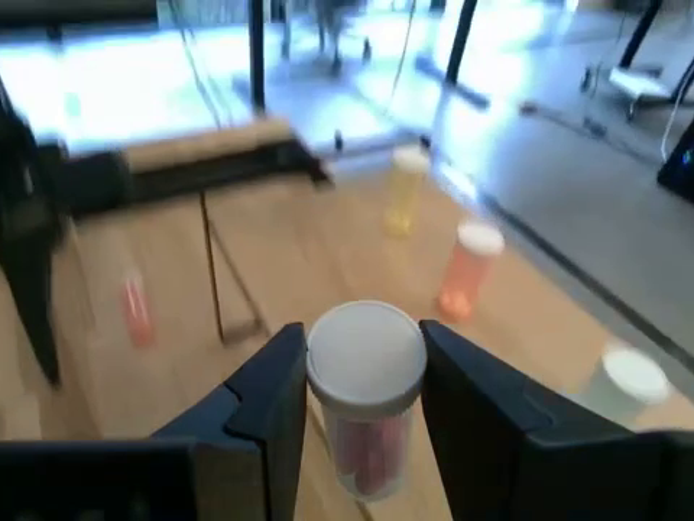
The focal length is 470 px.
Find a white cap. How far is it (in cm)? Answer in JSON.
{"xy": [365, 356], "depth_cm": 9.6}
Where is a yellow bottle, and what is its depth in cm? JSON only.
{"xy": [409, 171], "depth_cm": 31.7}
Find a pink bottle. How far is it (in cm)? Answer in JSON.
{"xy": [480, 240], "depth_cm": 25.8}
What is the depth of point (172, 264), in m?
0.52
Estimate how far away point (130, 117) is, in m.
2.48
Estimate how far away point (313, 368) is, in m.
0.10
